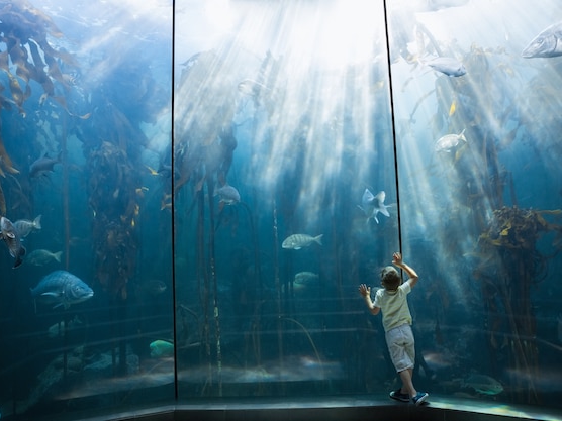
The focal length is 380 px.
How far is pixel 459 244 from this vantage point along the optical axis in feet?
21.4

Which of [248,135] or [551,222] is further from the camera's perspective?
[248,135]

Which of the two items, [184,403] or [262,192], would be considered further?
[262,192]

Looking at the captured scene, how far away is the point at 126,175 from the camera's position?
254 inches

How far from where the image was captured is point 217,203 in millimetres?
6860

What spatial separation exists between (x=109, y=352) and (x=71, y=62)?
4.73 meters

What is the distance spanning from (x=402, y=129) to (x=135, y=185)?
532 cm

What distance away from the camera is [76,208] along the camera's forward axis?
6.44 meters

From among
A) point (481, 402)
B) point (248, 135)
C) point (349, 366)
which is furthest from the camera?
point (248, 135)

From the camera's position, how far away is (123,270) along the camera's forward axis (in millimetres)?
6157

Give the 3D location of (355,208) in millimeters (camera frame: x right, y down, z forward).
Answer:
(1655, -45, 8481)

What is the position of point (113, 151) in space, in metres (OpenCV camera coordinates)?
(-2.87, -1.01, 6.52)

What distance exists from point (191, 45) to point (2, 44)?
324cm

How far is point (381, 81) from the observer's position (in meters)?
8.08

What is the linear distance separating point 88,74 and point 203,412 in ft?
18.7

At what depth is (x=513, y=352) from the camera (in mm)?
5404

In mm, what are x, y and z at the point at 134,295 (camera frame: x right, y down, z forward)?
(-2396, 1392, 6232)

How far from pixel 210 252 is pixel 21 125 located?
374 centimetres

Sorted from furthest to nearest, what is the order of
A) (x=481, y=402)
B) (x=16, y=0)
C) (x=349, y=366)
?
(x=349, y=366)
(x=16, y=0)
(x=481, y=402)

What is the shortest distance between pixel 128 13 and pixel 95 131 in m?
2.23

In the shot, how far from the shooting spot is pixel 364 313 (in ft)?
23.3

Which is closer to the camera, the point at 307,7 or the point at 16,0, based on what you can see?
the point at 16,0

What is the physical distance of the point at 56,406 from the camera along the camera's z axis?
5.12m
